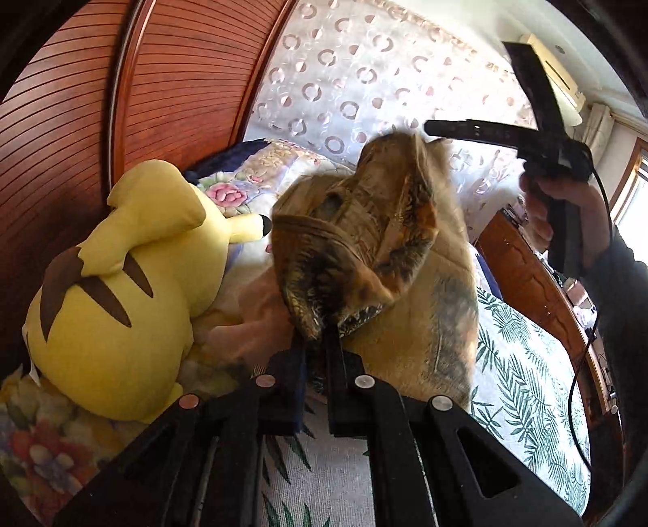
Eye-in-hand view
How far is the spot at pixel <129, 254> from where the picture was taken (inches)? No need to be exact.
Answer: Approximately 9 inches
How far is the spot at pixel <425, 224> from where the picture was taken (inches)? No need to be exact.
Answer: Approximately 5 inches
How far is the spot at pixel <333, 445> from where the picture was taken (inches)? No need to be exact.
Answer: Approximately 4 inches
